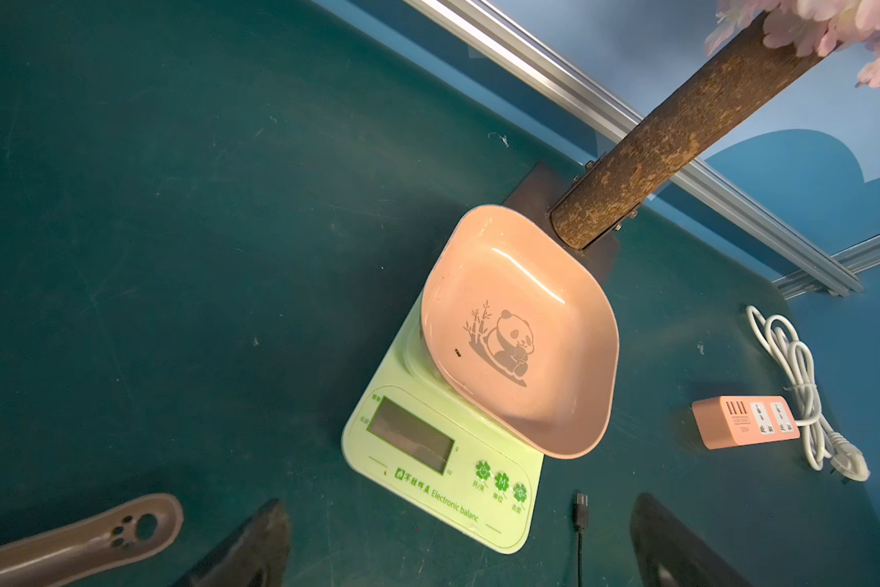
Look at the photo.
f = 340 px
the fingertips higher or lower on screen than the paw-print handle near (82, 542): higher
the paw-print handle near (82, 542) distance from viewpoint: 5.2 inches
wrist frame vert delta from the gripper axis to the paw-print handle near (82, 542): down 1.9 inches
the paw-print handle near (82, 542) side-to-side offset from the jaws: left 5.8 inches
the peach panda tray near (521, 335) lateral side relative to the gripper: right
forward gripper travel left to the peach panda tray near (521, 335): 5.9 inches
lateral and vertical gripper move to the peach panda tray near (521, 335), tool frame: right 1.8 inches, down 1.7 inches
